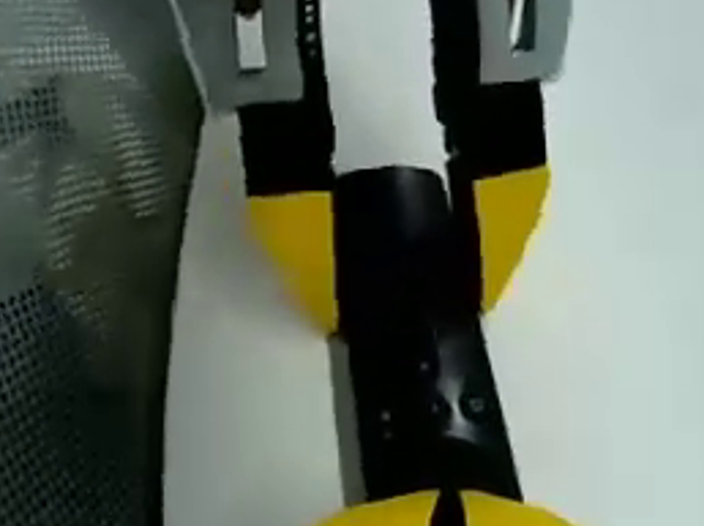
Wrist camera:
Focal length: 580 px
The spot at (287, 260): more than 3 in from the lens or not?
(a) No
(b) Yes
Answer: b
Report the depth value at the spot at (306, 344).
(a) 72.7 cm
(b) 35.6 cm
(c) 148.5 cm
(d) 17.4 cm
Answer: d
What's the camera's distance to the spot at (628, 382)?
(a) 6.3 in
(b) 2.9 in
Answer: a
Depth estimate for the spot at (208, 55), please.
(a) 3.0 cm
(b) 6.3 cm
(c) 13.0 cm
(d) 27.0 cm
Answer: c
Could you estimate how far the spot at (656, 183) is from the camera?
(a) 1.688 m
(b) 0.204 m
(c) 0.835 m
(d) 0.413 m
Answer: b
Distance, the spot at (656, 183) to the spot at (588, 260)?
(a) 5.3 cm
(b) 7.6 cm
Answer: a
